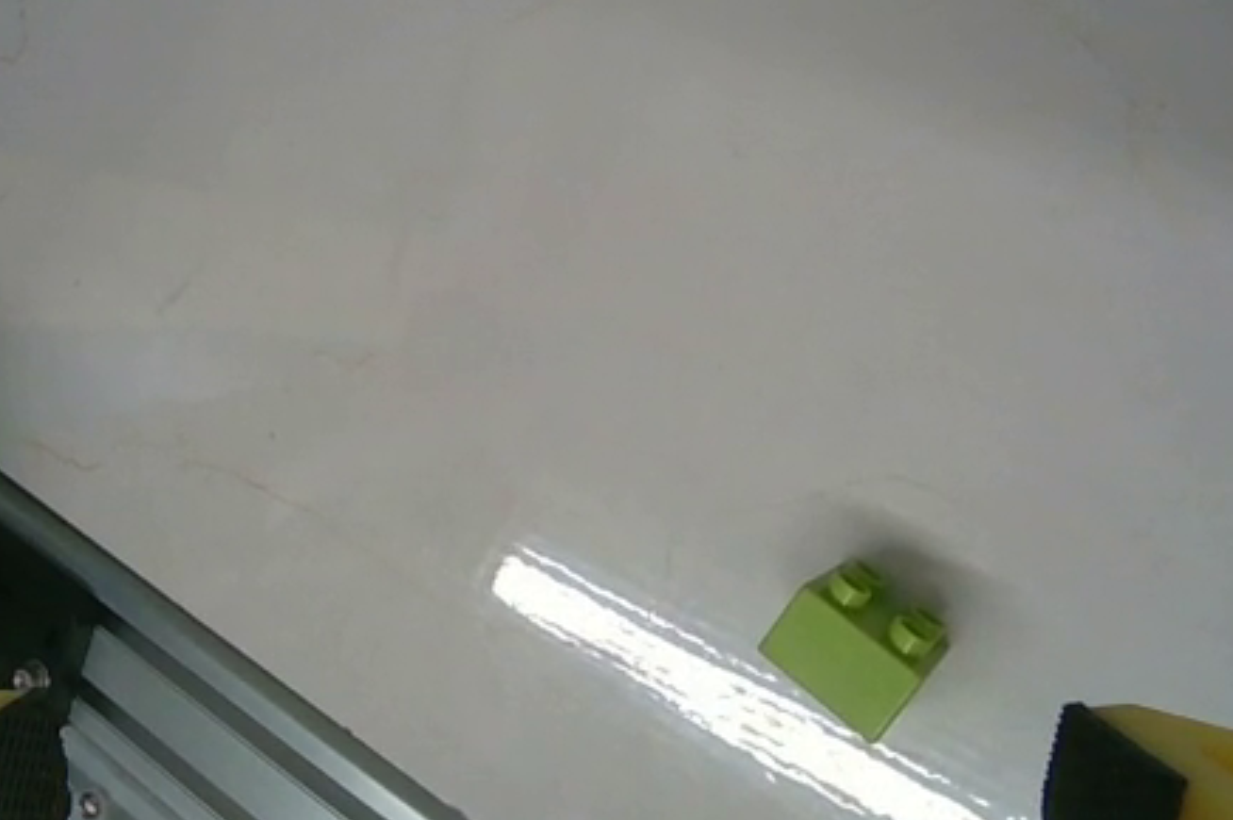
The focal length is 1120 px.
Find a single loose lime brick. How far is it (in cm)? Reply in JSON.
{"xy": [858, 646], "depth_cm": 23.8}
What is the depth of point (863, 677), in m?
0.237
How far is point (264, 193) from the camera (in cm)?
36.7
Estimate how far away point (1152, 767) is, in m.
0.079
